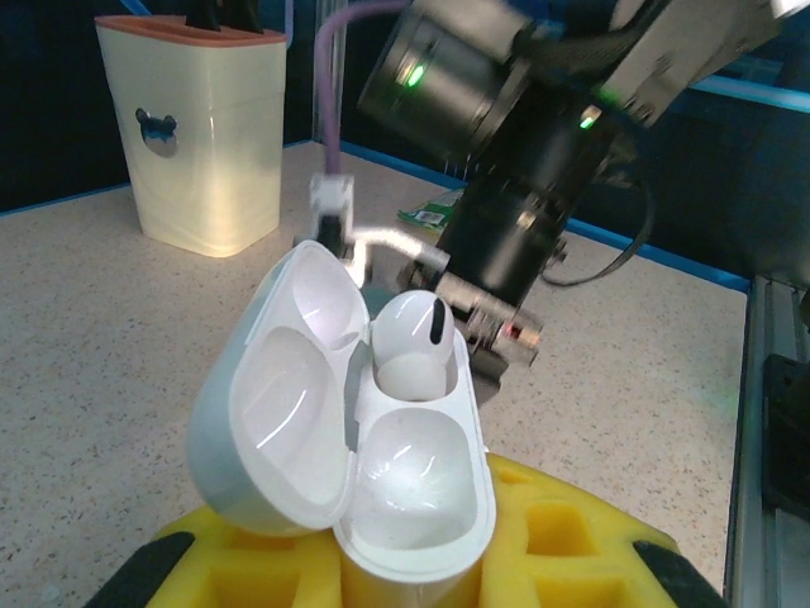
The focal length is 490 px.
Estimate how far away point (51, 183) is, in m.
0.584
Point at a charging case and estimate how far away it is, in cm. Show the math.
Position in the image: (301, 449)
Edges: (221, 353), (495, 507)
Apparent size = √((495 − 221)² + (507 − 353)²) = 314 px
Actual size ≈ 3.9 cm
Distance = focal length × actual size ÷ apparent size = 490 × 3.9 ÷ 314 = 6.1 cm
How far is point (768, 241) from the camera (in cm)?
62.0
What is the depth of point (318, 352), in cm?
7.3
